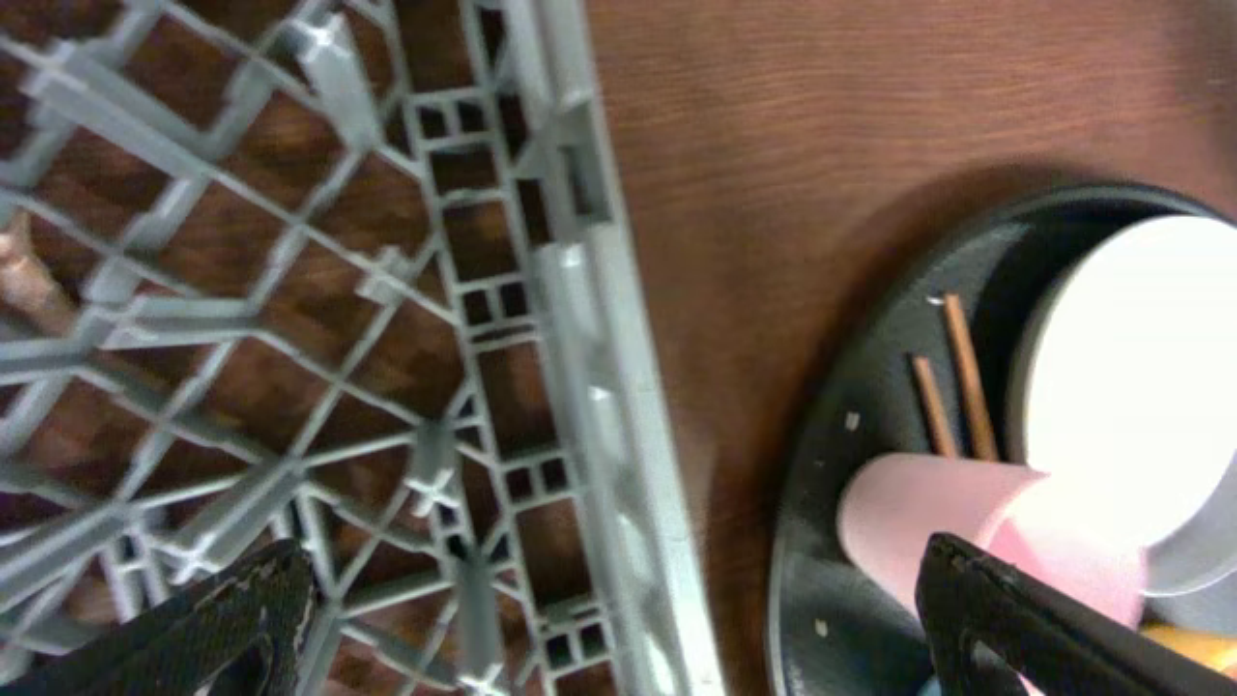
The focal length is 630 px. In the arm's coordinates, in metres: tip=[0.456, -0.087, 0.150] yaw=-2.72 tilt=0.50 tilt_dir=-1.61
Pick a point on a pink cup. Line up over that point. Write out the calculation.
Pink cup: pixel (1033, 519)
Spot straight below the gripper: (523, 429)
Gap right in the picture ≈ 0.171 m
Gap up in the picture ≈ -0.026 m
Picture right, in the arm's axes = (cos(yaw), sin(yaw)) = (cos(-2.72), sin(-2.72)) = (-0.912, -0.409)
Picture up, in the arm's axes = (-sin(yaw), cos(yaw)) = (0.409, -0.912)
Move = gap right × picture right + gap up × picture up = 0.171 × (-0.912, -0.409) + (-0.026) × (0.409, -0.912) = (-0.167, -0.046) m
Goal = tip + move = (0.456, -0.087) + (-0.167, -0.046) = (0.289, -0.133) m
Distance to move = √((-0.167)² + (-0.046)²) = 0.173 m
Already lined up (within 0.02 m)? 0.173 ≥ 0.02, so no
